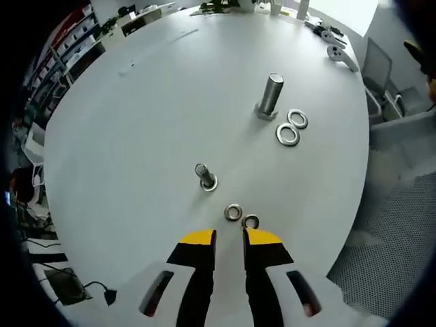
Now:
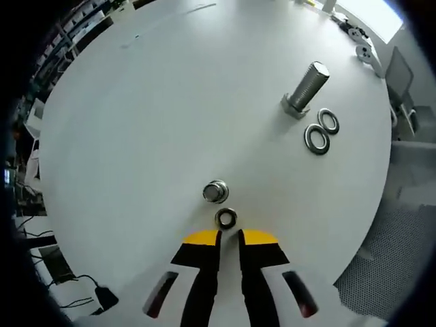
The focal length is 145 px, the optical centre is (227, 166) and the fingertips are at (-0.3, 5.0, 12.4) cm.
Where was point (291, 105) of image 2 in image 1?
[261, 111]
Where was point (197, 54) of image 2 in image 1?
[186, 76]
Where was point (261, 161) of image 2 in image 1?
[243, 157]
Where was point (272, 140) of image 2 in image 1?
[250, 140]
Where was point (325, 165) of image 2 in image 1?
[298, 155]
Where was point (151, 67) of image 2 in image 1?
[147, 89]
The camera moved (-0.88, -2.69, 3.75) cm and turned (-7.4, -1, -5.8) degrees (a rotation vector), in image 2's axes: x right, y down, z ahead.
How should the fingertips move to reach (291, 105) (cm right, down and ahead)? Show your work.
Match in image 1: (261, 111)
Lens distortion: too large to triangulate
Depth ≈ 13.0 cm
Right of the camera ≈ 6.7 cm
Down from the camera ≈ -6.4 cm
Offset = (right, down, depth) − fingertips = (6.7, -6.4, 13.0) − (-0.3, 5.0, 12.4) = (7.0, -11.4, 0.6) cm
Is that point where the fingertips would close? no
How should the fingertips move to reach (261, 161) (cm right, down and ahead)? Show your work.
Match in image 1: (243, 157)
Lens distortion: small
With the camera's turn undone = (243, 157) rotated by (7.4, 1, 5.8) degrees = (248, 140)
Disparity in y = 140 − 161 = -21 px
Pixels from centre = 140 − 166 = -26 px
Depth = (focal length × move down − pixels from centre × move ahead) / disparity = (145 × (-2.69) − (-26) × 3.75) / (-21) = (-390.05 − (-97.5)) / (-21) = -292.55 / (-21) = 13.9 cm
Right of the camera = (x − centre x) × depth / focal length = (261 − 227) × 13.9 / 145 = 3.3 cm
Down from the camera = (y − centre y) × depth / focal length = (161 − 166) × 13.9 / 145 = -0.5 cm
Offset = (right, down, depth) − fingertips = (3.3, -0.5, 13.9) − (-0.3, 5.0, 12.4) = (3.6, -5.5, 1.5) cm
Is that point where the fingertips would close? no
